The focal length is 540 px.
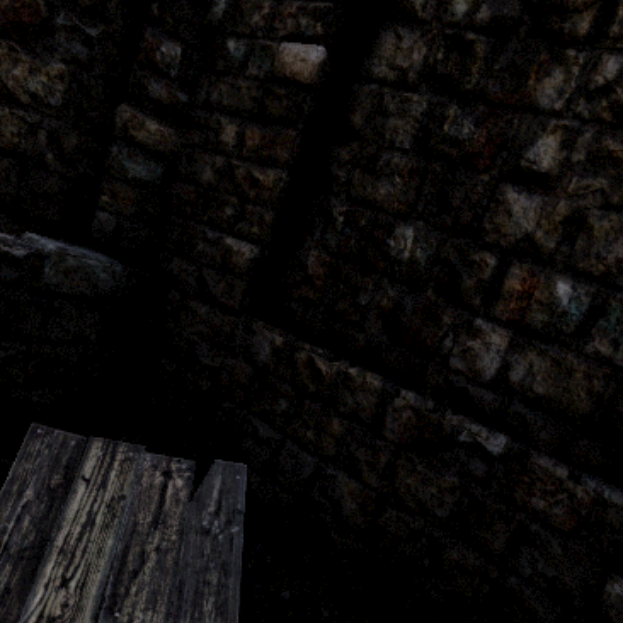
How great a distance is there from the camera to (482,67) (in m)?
4.38

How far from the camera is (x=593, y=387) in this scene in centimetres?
377

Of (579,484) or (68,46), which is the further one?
(68,46)

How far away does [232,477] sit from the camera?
135 inches

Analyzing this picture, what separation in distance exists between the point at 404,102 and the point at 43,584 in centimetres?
424

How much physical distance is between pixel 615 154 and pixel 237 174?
9.59 feet

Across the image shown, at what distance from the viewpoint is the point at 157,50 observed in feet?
16.9

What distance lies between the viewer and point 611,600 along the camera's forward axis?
3204 mm

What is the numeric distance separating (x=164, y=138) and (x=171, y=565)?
3943 mm

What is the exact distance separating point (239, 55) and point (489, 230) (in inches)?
108

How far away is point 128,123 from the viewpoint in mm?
5161

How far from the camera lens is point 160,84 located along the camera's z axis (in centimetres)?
523

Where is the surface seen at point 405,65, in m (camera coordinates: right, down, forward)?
(0.73, -1.91, 4.67)

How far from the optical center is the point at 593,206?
3914 millimetres

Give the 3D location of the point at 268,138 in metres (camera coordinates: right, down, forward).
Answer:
(-0.40, -1.45, 4.92)

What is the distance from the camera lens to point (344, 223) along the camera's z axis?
15.8ft

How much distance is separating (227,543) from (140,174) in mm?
3669

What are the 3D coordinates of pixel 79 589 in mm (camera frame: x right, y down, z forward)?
(-1229, 1471, 2638)

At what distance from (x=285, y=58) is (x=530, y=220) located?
2.41 m
